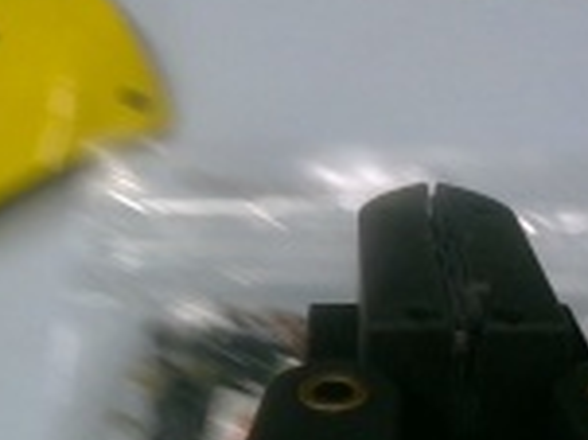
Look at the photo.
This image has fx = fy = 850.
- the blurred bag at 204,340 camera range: 20.8 cm
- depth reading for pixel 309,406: 7.3 cm
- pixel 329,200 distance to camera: 23.6 cm
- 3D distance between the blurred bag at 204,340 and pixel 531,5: 16.2 cm
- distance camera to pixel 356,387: 7.6 cm
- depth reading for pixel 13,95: 25.3 cm
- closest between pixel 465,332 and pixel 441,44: Pixel 465,332
